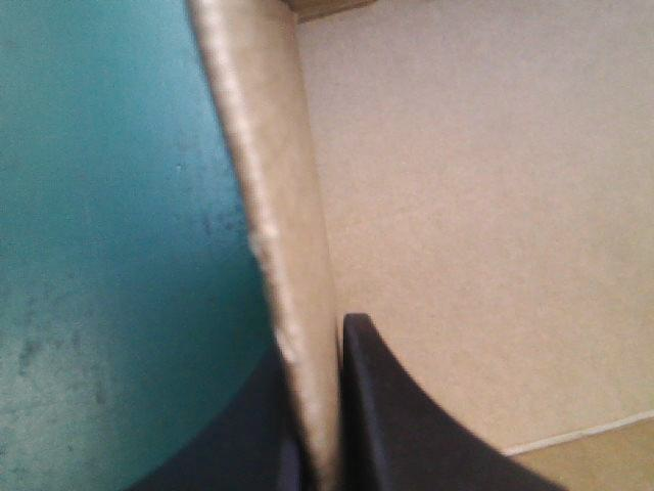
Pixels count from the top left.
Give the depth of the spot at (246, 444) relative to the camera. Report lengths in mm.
~69 millimetres.
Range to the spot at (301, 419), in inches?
~3.0 inches.
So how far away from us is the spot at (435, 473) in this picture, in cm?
~6.0 centimetres.
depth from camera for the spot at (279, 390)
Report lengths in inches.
~3.3 inches.
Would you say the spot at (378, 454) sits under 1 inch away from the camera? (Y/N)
N.
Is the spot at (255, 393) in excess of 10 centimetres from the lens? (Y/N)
N.
